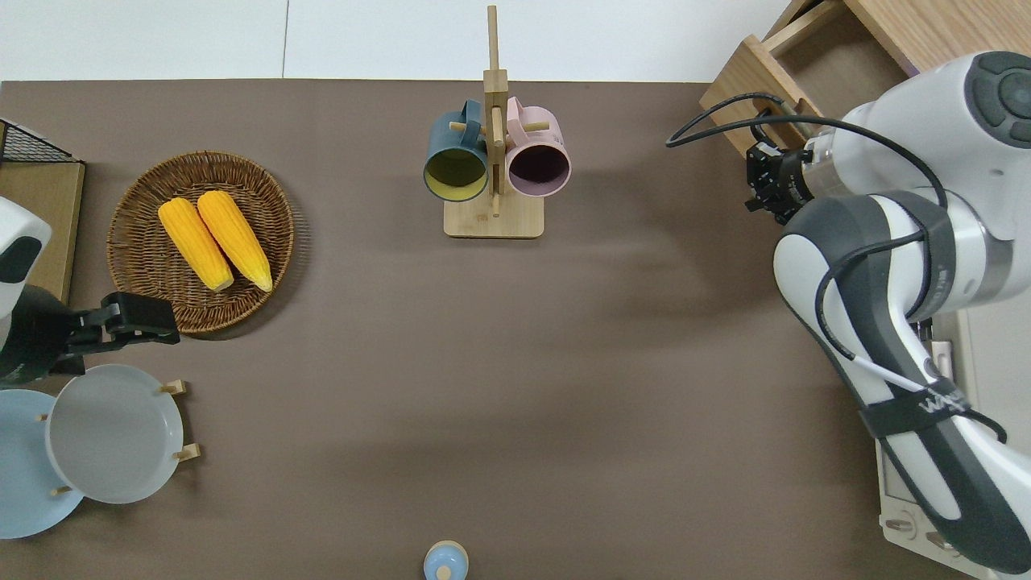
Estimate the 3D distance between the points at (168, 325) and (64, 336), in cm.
7.4
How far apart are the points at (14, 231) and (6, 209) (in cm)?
1.7
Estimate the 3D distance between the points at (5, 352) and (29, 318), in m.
0.025
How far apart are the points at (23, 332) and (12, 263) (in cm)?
5.4
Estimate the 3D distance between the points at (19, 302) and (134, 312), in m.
0.073
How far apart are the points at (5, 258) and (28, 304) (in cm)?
5.4
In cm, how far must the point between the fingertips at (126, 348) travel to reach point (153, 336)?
7.2
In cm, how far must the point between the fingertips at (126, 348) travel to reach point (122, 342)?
7.8
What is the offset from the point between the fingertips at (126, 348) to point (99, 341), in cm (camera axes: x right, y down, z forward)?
2.8, -1.3, -7.1
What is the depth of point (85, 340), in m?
0.433
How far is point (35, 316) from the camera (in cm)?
38.0
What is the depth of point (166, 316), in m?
0.474
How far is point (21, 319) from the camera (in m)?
0.368
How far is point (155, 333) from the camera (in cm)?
47.8
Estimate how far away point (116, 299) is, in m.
0.426
